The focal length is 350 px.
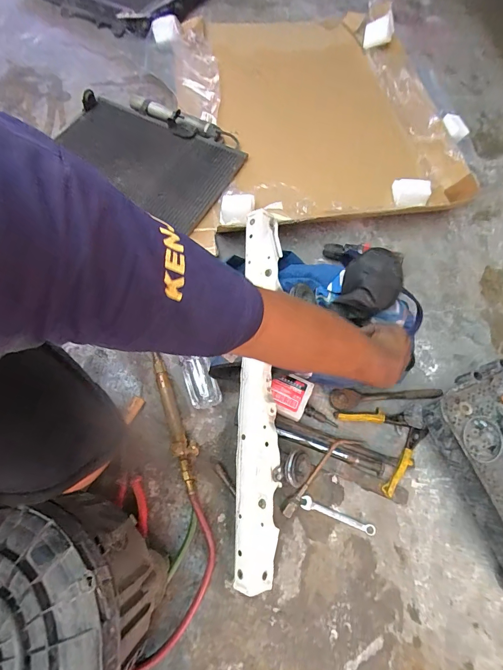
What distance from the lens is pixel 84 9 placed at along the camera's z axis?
1.22 meters

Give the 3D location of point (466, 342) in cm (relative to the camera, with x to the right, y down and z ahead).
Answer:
(50.6, 1.9, 81.6)

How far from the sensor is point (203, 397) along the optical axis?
71.3cm

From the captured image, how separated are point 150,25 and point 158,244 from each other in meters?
1.32

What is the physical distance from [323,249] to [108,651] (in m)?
0.83

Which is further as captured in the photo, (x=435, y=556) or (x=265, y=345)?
(x=435, y=556)

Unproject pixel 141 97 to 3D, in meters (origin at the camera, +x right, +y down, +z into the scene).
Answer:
(-0.338, -0.727, 1.064)

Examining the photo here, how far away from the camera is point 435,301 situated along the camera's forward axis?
0.87 m

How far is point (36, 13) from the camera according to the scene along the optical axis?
1247 millimetres

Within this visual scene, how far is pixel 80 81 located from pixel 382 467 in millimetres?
1397

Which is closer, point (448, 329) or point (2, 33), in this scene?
point (448, 329)

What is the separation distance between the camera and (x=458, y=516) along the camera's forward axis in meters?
0.68

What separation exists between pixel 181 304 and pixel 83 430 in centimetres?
20.8

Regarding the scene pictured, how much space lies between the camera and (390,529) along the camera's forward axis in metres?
0.67

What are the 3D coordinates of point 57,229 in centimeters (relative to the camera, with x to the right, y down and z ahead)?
(-10.8, -5.9, 19.4)

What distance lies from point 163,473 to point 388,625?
1.581 feet

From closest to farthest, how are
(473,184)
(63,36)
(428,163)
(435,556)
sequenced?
(435,556) < (473,184) < (428,163) < (63,36)

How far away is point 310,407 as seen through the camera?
2.441ft

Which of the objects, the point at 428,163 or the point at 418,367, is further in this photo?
the point at 428,163

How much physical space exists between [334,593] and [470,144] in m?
1.26

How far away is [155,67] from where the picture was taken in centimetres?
114.4

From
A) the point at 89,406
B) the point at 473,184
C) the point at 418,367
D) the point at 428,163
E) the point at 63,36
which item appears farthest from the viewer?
the point at 63,36

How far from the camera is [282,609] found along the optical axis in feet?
2.00
